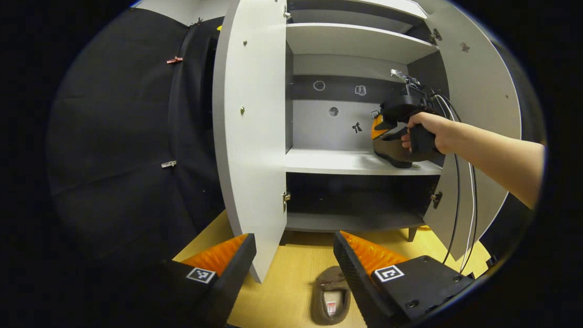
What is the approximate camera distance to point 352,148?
25.56 inches

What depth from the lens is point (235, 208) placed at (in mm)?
181

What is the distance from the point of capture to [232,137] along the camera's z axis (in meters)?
0.164

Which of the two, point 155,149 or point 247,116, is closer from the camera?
point 247,116

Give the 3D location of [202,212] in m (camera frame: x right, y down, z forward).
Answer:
(-0.592, 0.370, 0.959)

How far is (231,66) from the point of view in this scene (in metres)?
0.136

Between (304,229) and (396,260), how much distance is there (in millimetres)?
391

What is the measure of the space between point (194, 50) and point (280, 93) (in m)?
0.920

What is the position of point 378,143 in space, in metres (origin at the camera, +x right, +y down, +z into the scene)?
(0.287, -0.074, 0.497)

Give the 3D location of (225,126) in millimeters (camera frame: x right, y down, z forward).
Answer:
(-64, -40, 148)

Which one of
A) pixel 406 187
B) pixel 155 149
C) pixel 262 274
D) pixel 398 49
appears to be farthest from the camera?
pixel 155 149

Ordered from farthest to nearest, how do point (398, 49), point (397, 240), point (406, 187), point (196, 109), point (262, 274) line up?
point (196, 109), point (406, 187), point (397, 240), point (398, 49), point (262, 274)

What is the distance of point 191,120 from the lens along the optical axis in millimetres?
826

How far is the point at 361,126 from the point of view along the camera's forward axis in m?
0.616

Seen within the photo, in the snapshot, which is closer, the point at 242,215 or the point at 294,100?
the point at 242,215

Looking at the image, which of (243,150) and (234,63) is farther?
(243,150)

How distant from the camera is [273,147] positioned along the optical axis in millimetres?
318

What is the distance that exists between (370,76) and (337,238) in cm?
69.3

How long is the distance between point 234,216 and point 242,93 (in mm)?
164

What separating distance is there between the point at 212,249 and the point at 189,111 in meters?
0.975

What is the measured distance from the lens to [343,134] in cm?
63.7

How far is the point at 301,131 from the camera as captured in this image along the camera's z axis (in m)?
0.657

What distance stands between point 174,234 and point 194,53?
1281 mm
